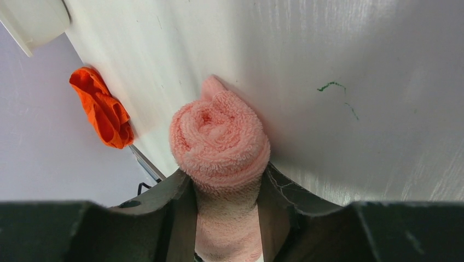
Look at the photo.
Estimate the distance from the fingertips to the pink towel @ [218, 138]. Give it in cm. 3.7 cm
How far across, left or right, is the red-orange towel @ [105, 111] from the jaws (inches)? 9.9 in left
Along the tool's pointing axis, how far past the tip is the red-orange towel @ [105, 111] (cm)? 25.0 cm
